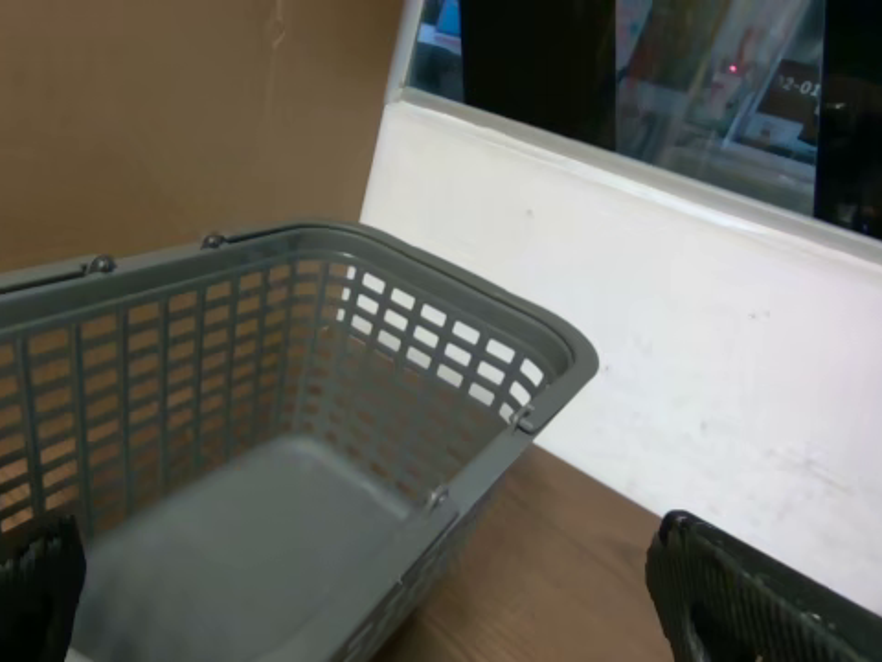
- Please estimate the fingertips' distance from the grey basket at (30, 392).
- About 365 millimetres
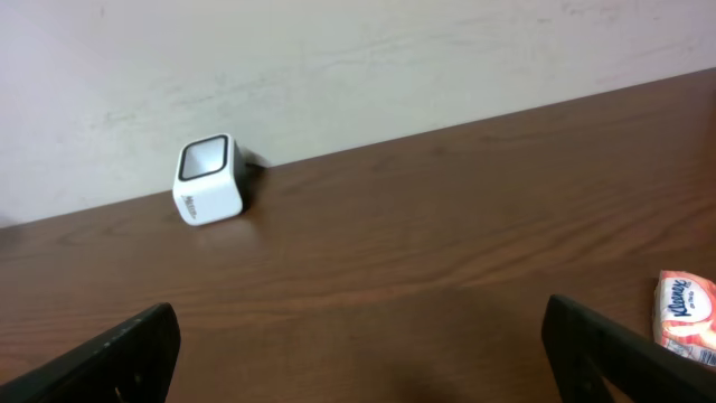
- Please estimate the fingertips' distance from the crinkled packet at (685, 315).
- About 240 millimetres
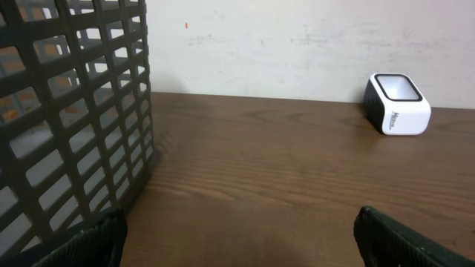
- Please estimate the fingertips' distance from the grey basket at (86, 93).
- About 158 millimetres
